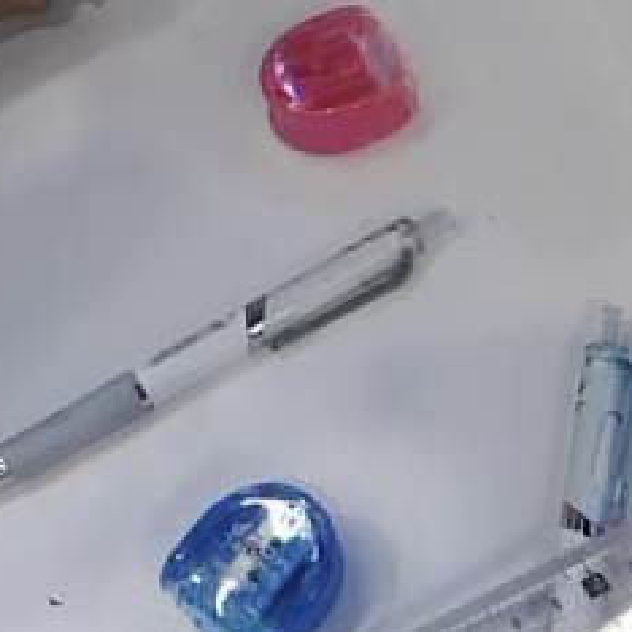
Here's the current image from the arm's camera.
Scanning the picture right to left like Arabic text, which would you reach first, the pink sharpener or the blue pen at (609, 390)? Return JSON.
Answer:
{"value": "the blue pen"}
Would someone who claims the blue pen at (609, 390) lies right of the image centre be mistaken? Return JSON.
Answer:
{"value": "no"}
